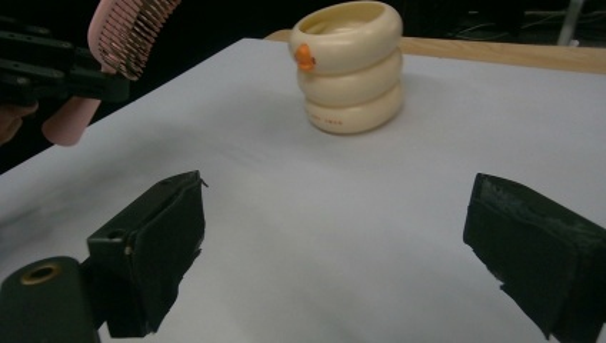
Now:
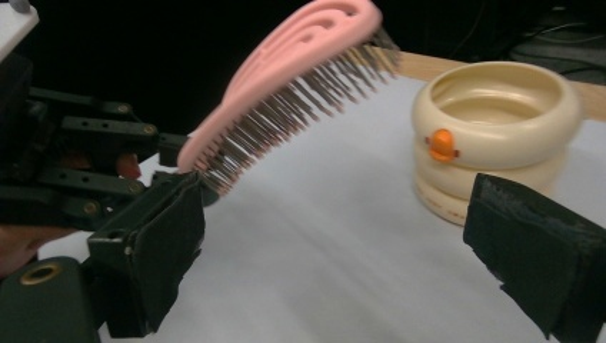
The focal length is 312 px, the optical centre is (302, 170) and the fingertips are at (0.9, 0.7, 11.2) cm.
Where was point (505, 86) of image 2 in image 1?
[359, 21]
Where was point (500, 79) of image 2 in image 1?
[356, 18]
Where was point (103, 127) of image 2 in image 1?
[27, 39]
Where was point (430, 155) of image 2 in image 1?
[299, 68]
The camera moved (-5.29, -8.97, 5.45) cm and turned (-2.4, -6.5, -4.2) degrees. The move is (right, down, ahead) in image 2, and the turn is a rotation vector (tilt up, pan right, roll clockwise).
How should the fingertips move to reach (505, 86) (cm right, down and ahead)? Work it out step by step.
Same point in image 1: (359, 21)
Lens distortion: small
Corrected for the turn = (359, 21) rotated by (2.4, 6.5, 4.2) degrees = (410, 6)
Shift in x = 410 - 505 = -95 px
Pixels from centre = 410 - 302 = 108 px
Depth = (focal length · move right - pixels from centre · move ahead) / shift = (312 · (-5.29) - 108 · 5.45) / (-95) = (-1650.48 - 588.6) / (-95) = -2239.08 / (-95) = 23.6 cm
Right of the camera ≈ 15.5 cm
Down from the camera ≈ -6.5 cm
Offset = (right, down, depth) - fingertips = (15.5, -6.5, 23.6) - (0.9, 0.7, 11.2) = (14.6, -7.2, 12.4) cm
Would closing now pinch that exact spot? no
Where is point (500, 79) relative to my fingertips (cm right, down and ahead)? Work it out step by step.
Same point in image 1: (356, 18)
Lens distortion: small
Corrected for the turn = (356, 18) rotated by (2.4, 6.5, 4.2) degrees = (407, 3)
Shift in x = 407 - 500 = -93 px
Pixels from centre = 407 - 302 = 105 px
Depth = (focal length · move right - pixels from centre · move ahead) / shift = (312 · (-5.29) - 105 · 5.45) / (-93) = (-1650.48 - 572.25) / (-93) = -2222.73 / (-93) = 23.9 cm
Right of the camera ≈ 15.4 cm
Down from the camera ≈ -7.1 cm
Offset = (right, down, depth) - fingertips = (15.4, -7.1, 23.9) - (0.9, 0.7, 11.2) = (14.5, -7.8, 12.7) cm
Would closing now pinch that exact spot? no
